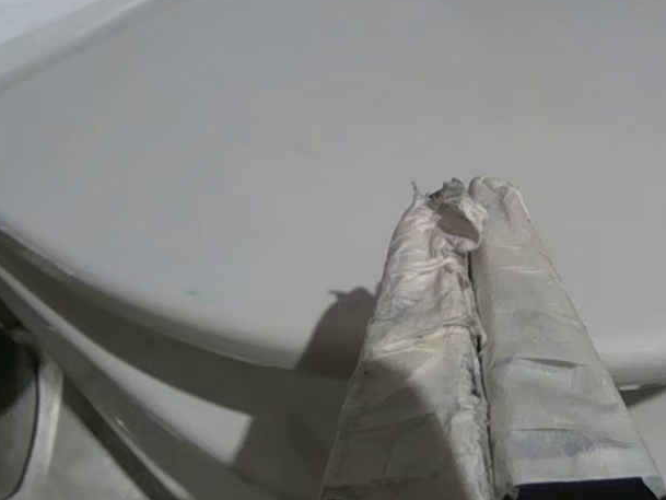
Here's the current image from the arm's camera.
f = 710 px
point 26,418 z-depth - 31.0 inches
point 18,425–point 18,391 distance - 1.5 inches
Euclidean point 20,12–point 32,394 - 18.4 inches
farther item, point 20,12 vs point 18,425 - Point 18,425
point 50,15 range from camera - 18.9 inches
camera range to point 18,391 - 29.8 inches
